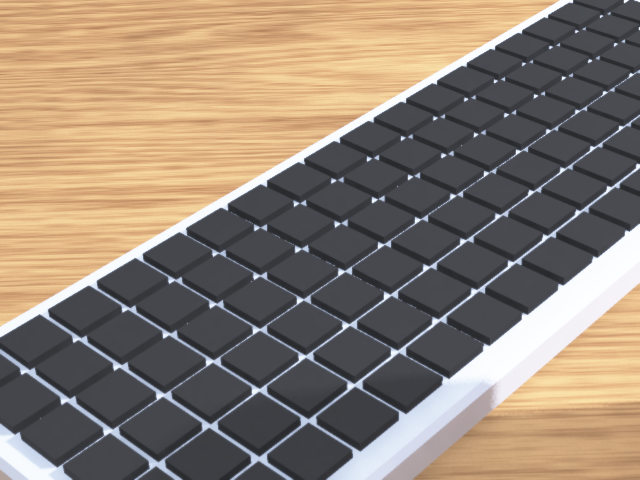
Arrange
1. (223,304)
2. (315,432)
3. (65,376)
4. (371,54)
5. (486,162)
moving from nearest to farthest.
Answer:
1. (315,432)
2. (65,376)
3. (223,304)
4. (486,162)
5. (371,54)

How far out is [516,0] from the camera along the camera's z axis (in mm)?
594

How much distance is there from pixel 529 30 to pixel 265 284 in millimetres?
200

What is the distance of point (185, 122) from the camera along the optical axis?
1.677 feet

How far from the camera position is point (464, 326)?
0.372m

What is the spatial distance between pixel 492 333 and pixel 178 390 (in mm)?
93

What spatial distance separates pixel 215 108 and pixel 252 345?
0.575 feet

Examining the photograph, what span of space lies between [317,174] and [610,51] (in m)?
0.147

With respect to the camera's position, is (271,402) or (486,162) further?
(486,162)

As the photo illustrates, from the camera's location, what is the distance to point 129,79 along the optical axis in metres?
0.544

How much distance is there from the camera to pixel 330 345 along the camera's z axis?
367 mm

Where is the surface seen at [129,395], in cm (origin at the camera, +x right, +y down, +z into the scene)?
(-5.3, 4.3, 35.3)

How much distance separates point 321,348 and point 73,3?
309 mm

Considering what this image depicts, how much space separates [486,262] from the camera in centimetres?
39.7

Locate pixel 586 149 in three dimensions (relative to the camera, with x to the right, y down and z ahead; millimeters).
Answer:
(96, -32, 452)

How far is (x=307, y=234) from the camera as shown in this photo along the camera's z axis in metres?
0.413

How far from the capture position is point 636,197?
424 mm

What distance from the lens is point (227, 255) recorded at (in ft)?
1.343

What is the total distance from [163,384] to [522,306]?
0.110 metres

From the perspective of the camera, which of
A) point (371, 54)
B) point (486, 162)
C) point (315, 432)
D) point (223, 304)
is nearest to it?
point (315, 432)

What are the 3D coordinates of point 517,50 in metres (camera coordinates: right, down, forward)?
(0.081, -0.077, 0.515)

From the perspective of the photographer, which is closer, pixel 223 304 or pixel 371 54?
pixel 223 304

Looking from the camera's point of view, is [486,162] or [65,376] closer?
[65,376]
